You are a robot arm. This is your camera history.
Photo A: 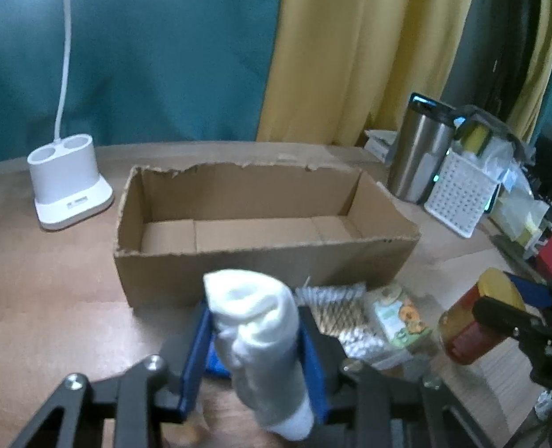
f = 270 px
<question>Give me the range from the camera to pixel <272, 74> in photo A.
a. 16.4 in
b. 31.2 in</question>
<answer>a</answer>
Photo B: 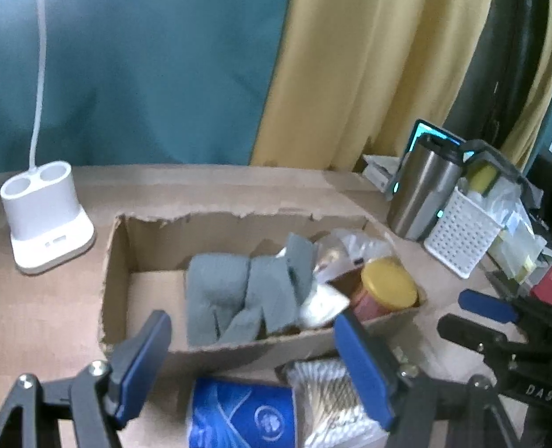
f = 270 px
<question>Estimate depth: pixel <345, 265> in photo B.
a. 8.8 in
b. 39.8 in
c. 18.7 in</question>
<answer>a</answer>
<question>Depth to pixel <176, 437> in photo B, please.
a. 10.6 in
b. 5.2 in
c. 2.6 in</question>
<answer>b</answer>
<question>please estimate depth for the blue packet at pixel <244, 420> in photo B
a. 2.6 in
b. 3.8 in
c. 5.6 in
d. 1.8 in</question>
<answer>c</answer>
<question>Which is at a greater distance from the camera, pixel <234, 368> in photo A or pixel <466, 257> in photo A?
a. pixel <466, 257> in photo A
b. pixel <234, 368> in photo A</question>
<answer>a</answer>
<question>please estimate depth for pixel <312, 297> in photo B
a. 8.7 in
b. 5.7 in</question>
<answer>a</answer>
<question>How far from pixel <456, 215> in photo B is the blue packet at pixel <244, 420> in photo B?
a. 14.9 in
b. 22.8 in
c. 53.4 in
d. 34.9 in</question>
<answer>a</answer>
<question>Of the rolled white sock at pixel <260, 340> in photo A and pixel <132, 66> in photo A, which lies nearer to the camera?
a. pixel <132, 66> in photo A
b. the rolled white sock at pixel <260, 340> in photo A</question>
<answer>b</answer>
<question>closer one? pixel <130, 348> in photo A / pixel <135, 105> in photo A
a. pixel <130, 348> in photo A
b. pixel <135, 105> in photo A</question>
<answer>a</answer>
